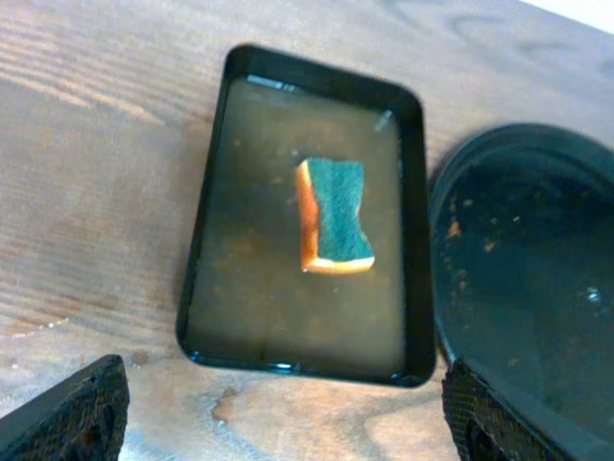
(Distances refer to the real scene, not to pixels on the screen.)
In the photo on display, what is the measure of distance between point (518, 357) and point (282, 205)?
243mm

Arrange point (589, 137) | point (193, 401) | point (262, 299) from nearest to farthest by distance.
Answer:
point (193, 401), point (262, 299), point (589, 137)

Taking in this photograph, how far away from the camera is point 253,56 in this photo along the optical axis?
0.359m

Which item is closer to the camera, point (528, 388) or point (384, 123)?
point (528, 388)

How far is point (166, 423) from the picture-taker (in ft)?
0.879

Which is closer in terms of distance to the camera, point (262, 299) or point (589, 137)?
point (262, 299)

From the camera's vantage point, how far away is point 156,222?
1.032ft

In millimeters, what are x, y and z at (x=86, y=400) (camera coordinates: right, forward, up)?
(-43, 78, -33)

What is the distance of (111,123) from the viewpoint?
33.3 centimetres

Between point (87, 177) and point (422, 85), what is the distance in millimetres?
350

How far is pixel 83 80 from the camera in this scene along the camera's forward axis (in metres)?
0.339

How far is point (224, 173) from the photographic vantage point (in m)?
0.343

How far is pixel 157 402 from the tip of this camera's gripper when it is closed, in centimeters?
21.5

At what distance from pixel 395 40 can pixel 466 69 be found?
91 millimetres

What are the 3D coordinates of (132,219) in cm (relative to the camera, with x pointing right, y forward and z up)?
(-13.3, 31.0, 0.8)

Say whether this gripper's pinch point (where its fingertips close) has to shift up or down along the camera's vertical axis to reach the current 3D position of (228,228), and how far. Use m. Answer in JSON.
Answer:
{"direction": "up", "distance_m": 0.035}

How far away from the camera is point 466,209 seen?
408 mm

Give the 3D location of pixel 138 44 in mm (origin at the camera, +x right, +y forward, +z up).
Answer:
(-153, 369, 169)

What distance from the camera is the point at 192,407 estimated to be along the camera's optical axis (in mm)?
276

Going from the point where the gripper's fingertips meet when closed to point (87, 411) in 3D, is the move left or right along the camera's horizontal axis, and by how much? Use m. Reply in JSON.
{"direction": "left", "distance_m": 0.037}

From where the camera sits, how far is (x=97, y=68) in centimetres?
34.7

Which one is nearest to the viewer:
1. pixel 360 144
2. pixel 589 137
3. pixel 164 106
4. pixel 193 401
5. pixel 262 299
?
pixel 193 401

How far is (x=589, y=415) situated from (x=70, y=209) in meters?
0.457

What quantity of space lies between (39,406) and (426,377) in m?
0.284

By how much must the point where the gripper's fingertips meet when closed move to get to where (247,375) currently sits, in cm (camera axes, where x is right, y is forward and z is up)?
(-3.7, 19.9, -7.0)

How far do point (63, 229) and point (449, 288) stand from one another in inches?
12.41
